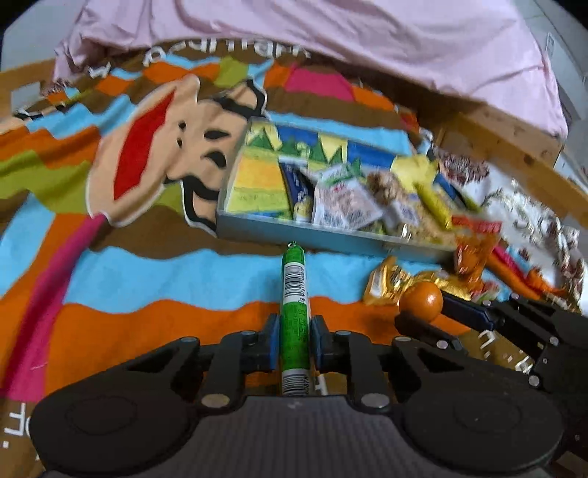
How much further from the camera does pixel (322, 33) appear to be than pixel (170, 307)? 30.0 centimeters
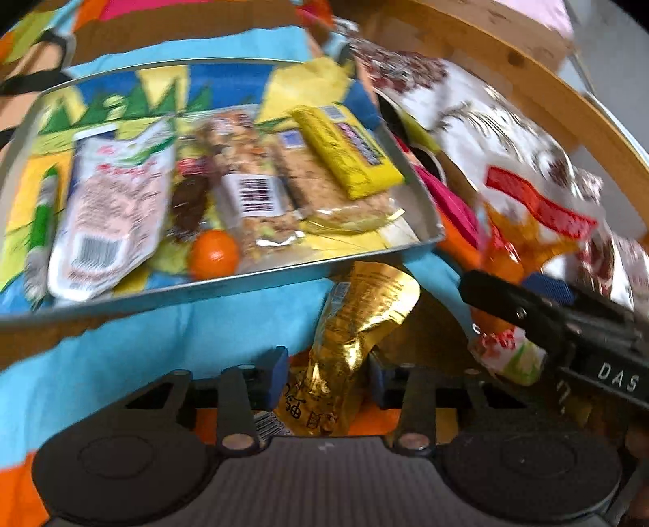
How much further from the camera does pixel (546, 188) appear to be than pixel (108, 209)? 9.9 centimeters
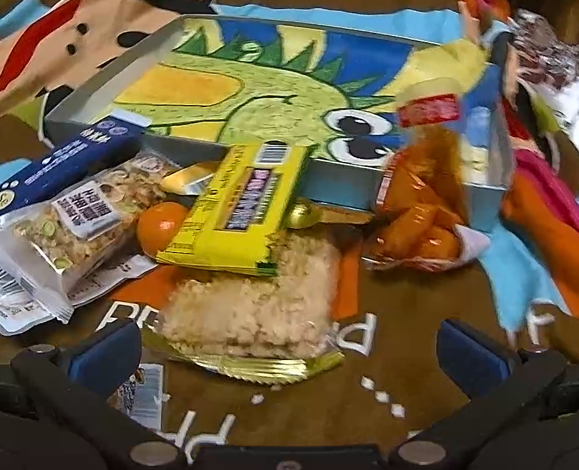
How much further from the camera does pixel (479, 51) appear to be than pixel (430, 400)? 23.9 centimeters
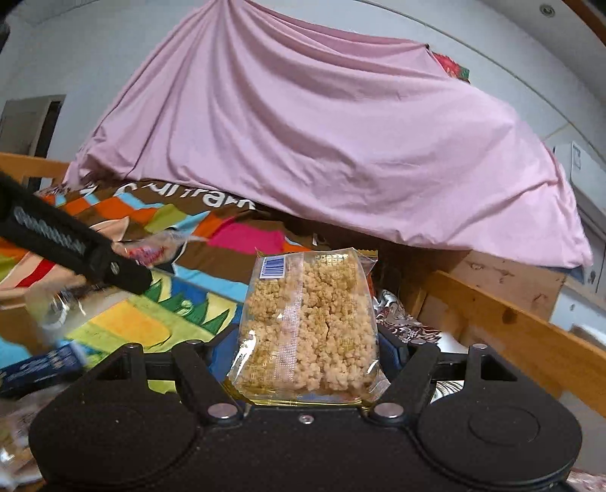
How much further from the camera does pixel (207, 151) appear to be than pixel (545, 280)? 39.9 centimeters
